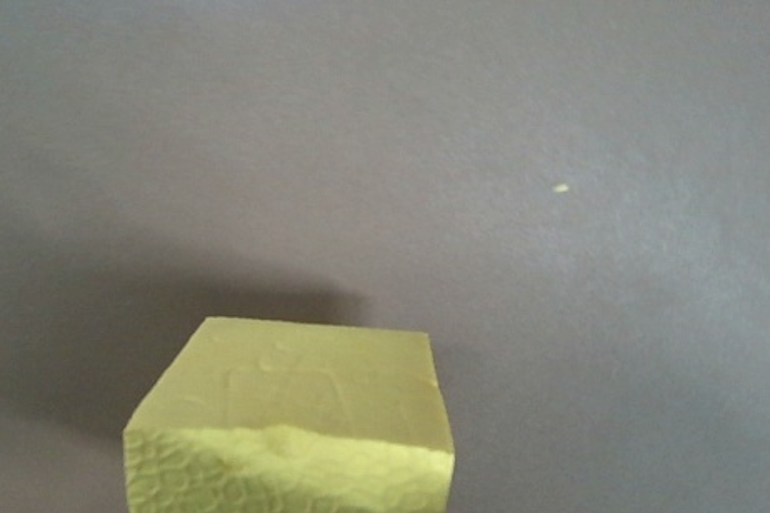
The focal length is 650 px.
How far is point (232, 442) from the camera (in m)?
0.116
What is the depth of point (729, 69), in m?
0.186
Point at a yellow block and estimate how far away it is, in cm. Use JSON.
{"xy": [287, 443], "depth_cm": 11.6}
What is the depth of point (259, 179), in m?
0.188
